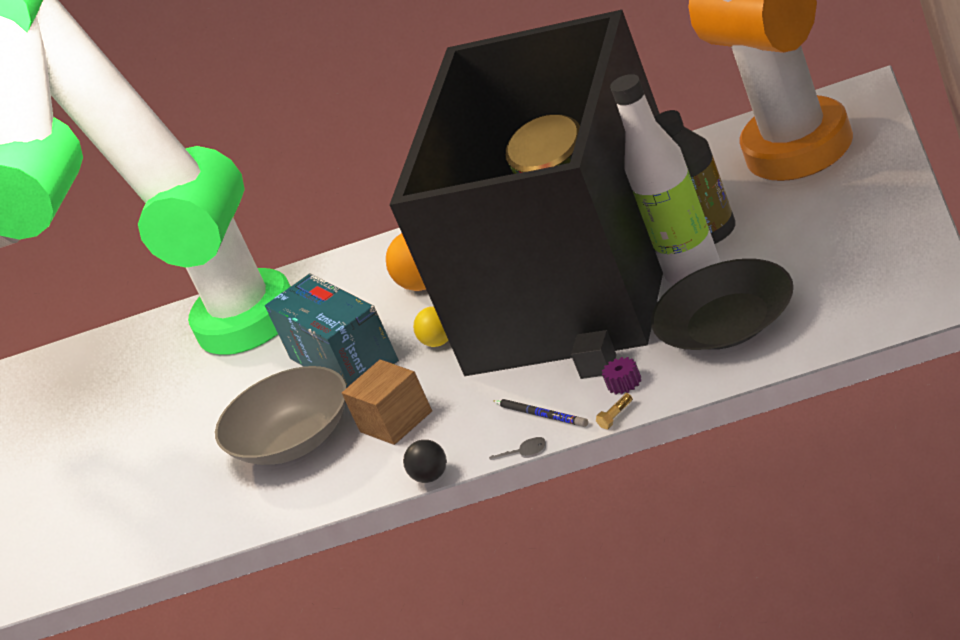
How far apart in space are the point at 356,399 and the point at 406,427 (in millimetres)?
59

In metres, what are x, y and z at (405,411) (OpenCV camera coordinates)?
(-0.075, 0.092, 2.582)

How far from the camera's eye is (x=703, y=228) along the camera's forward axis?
261.4cm

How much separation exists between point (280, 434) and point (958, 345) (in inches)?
27.87

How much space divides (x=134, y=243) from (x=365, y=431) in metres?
2.102

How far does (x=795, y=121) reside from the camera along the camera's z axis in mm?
2709

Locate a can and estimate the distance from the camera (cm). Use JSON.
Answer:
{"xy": [542, 143], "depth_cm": 268.7}

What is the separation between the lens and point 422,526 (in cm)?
364.7

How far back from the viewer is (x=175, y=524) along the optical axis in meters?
2.602

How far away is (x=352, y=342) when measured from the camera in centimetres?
266.3

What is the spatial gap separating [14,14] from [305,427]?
519mm

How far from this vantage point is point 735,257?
2645 millimetres

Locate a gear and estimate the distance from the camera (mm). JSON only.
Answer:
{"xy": [621, 375], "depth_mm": 2510}

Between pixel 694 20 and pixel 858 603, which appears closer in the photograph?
pixel 694 20

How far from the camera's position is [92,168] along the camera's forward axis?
4.940 m

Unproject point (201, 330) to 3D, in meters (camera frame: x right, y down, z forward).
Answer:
(-0.308, 0.012, 2.829)

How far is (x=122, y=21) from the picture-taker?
5462 millimetres

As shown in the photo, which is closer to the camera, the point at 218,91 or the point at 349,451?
the point at 349,451
